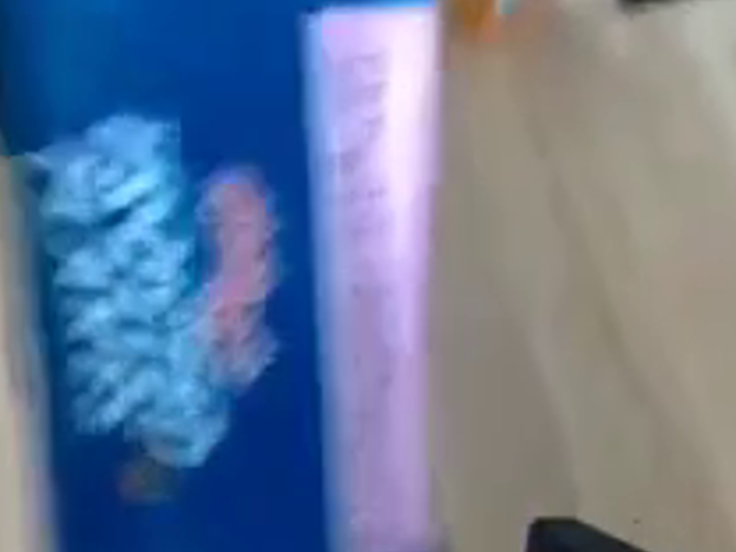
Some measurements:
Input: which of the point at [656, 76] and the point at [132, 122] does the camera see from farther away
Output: the point at [656, 76]
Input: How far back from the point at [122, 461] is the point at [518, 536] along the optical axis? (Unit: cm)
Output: approx. 27.6 cm
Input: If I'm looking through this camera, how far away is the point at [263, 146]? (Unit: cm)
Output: approx. 10.6 cm
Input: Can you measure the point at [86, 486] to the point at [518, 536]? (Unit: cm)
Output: approx. 29.3 cm
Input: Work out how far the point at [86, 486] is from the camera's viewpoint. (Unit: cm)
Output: approx. 10.5 cm
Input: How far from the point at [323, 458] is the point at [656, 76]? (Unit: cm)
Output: approx. 39.6 cm
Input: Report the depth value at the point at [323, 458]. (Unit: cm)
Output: approx. 10.9 cm
